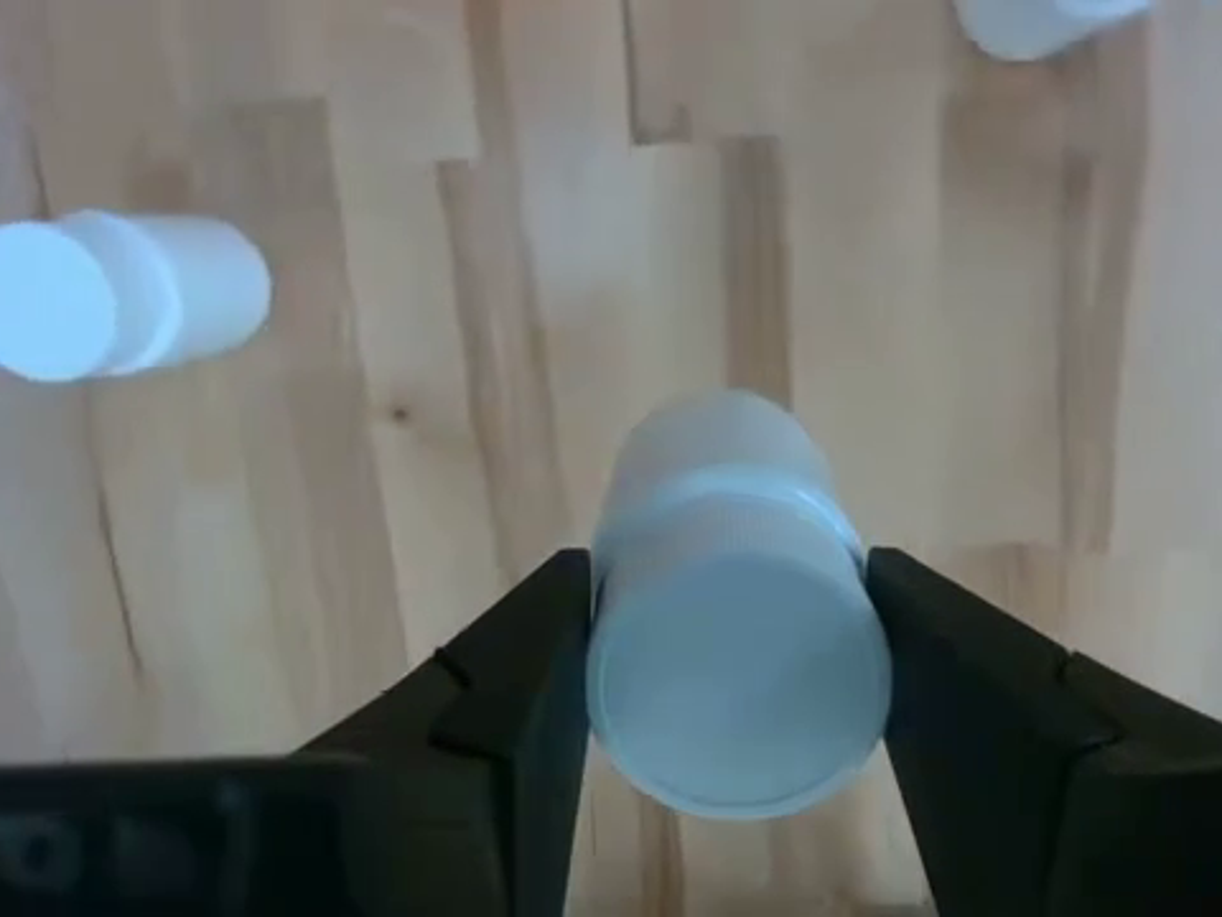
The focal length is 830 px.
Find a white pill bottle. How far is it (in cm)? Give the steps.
Pixel: (739, 635)
Endpoints: (594, 604), (871, 604)
Apparent size = 871 - 594 = 277 px
True size ~ 3.1 cm
Distance = focal length * true size / apparent size = 830 * 3.1 / 277 = 9.3 cm
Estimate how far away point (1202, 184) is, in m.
0.238
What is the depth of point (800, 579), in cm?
9.1
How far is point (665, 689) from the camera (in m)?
0.095
